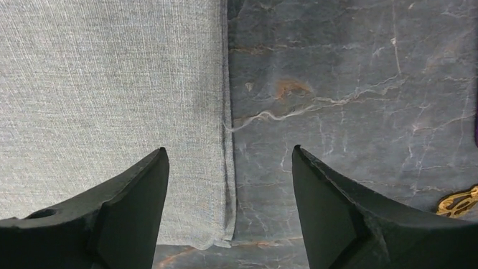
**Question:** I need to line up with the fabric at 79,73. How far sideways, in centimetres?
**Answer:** About 8 centimetres left.

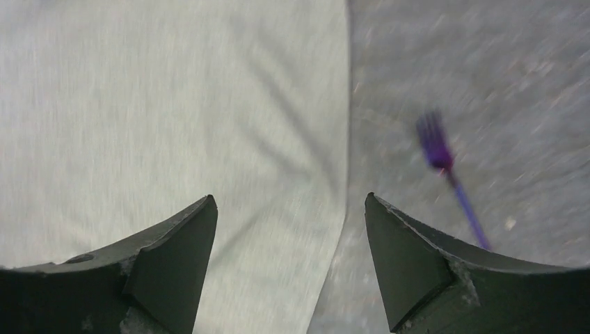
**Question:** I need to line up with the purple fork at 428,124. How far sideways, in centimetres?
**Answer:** About 13 centimetres right.

